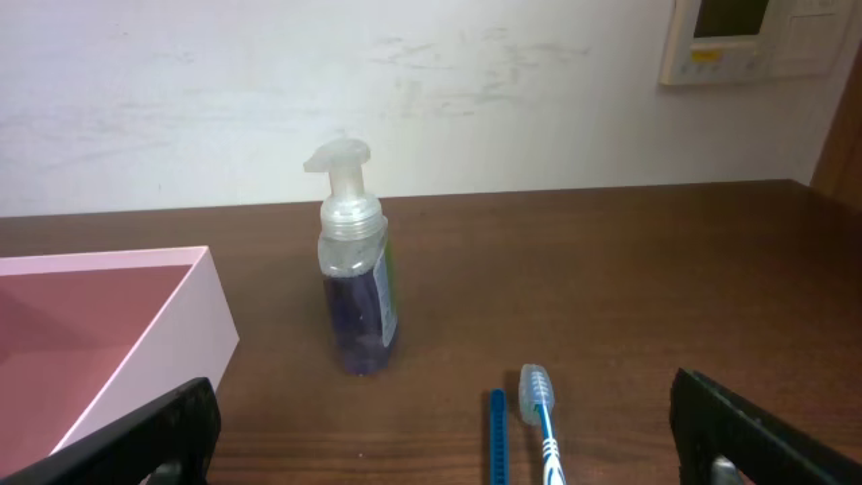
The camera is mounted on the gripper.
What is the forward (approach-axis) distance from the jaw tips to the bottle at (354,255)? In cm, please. 18.4 centimeters
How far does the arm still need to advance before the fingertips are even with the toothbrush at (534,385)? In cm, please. 15.2 centimeters
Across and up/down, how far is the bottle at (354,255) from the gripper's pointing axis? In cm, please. 4.8 centimeters to the left and 5.6 centimeters down
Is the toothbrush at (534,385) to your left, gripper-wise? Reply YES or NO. NO
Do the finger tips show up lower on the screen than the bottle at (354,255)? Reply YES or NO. YES
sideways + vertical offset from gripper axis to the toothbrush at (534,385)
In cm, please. 7.0 centimeters to the right and 13.6 centimeters down
